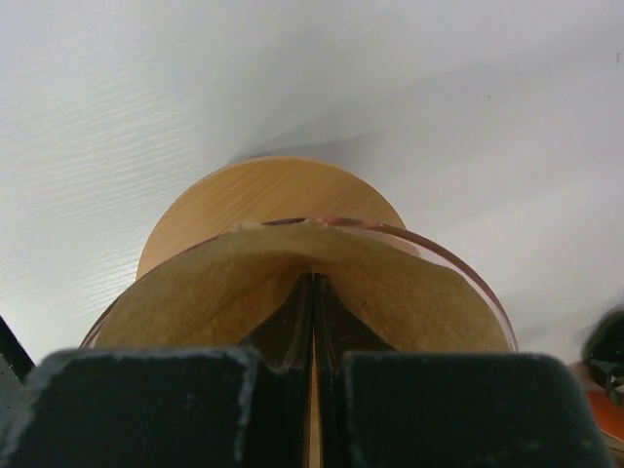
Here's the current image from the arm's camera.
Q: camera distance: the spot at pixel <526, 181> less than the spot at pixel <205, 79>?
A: Nope.
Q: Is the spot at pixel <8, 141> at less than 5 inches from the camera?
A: Nope.
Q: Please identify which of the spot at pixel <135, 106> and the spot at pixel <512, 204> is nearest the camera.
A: The spot at pixel <135, 106>.
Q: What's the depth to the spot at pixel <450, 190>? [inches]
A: 12.3 inches.
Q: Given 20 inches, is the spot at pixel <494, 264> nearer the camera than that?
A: Yep.
